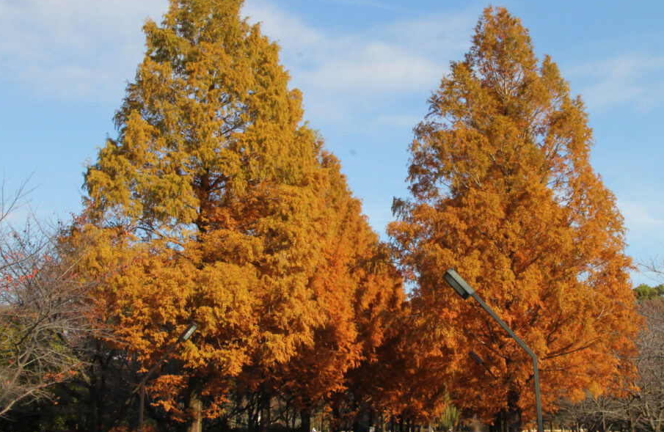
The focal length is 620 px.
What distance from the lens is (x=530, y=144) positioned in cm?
1975

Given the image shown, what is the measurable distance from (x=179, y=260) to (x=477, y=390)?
9937 mm

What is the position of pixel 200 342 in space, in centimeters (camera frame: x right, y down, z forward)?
(-385, 371, 1855)

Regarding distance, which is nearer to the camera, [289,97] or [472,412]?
[289,97]

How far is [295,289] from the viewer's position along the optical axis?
18541mm

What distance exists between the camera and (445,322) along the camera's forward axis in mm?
18038

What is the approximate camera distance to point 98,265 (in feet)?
57.4

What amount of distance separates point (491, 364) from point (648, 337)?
1660 cm

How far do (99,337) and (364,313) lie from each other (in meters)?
13.8

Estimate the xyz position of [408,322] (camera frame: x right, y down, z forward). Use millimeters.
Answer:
(2462, 3424, 19935)

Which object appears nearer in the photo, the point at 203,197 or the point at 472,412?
the point at 203,197

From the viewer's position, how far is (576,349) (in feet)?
57.5

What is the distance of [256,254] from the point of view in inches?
727

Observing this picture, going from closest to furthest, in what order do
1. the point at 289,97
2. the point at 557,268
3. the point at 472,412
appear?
the point at 557,268
the point at 289,97
the point at 472,412

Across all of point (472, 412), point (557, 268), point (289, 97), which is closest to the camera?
point (557, 268)

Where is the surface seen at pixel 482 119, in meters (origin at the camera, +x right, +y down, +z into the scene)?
(5.03, -3.24, 20.51)

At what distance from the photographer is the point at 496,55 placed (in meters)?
21.4

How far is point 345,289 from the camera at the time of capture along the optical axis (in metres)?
24.9

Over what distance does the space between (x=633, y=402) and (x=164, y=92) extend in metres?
28.0

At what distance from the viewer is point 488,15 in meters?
21.6

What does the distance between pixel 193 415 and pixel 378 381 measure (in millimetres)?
16279

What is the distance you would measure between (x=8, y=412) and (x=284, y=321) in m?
15.2
